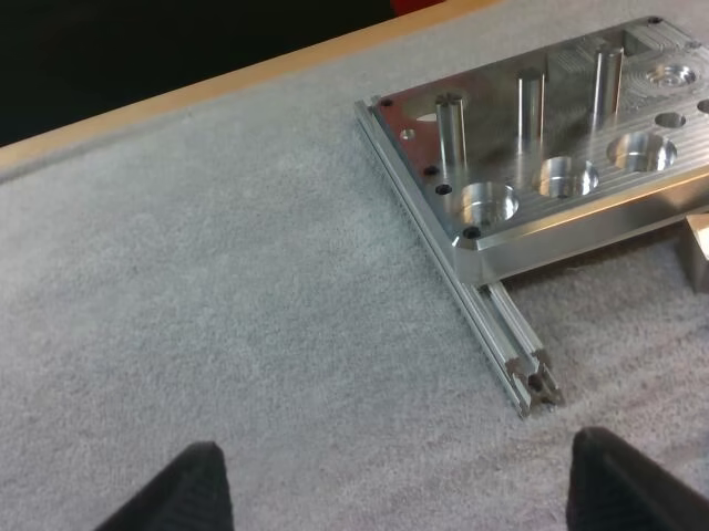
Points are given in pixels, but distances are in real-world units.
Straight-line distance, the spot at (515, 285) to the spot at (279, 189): 8.6 in.
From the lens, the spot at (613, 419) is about 14.2 in away.
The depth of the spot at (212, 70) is 32.7 in.
